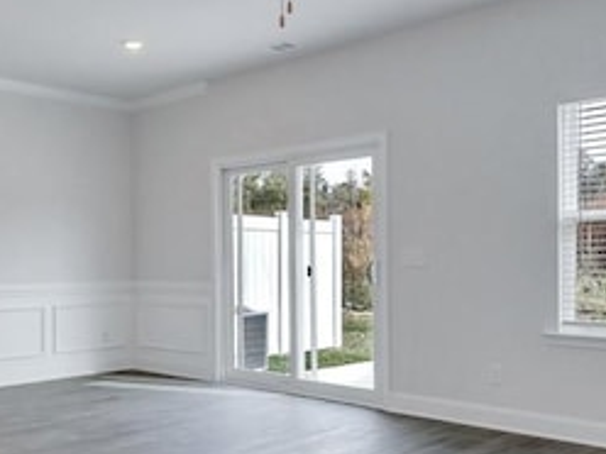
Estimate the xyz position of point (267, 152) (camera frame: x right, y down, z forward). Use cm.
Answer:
(-33, -63, 637)

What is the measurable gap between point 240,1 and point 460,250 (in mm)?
2242

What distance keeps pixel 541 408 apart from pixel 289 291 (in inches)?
88.9

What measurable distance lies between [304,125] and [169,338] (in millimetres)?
2553

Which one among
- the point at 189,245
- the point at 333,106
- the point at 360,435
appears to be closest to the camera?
the point at 360,435

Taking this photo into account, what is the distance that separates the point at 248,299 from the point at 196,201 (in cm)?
108

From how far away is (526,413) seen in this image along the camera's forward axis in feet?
16.0

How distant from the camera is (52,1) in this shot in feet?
15.1

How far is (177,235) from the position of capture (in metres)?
7.15

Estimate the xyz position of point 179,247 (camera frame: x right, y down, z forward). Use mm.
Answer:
(-1236, 211, 7115)

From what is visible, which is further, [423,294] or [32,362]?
[32,362]

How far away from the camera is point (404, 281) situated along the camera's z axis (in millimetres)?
5493

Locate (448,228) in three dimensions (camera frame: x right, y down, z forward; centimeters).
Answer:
(99, 2, 528)

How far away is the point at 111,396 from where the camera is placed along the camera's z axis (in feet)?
19.3

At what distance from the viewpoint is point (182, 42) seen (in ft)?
18.3

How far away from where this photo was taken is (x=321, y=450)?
4.34 m

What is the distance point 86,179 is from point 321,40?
9.33 ft

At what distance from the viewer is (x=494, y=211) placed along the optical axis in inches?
200

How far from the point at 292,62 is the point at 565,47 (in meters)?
2.26

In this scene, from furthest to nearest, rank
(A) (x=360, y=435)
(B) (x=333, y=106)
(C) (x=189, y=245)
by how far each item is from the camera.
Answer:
(C) (x=189, y=245)
(B) (x=333, y=106)
(A) (x=360, y=435)

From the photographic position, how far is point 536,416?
4.82m

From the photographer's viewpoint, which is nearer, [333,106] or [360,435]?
[360,435]

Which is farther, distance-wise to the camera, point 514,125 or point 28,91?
point 28,91
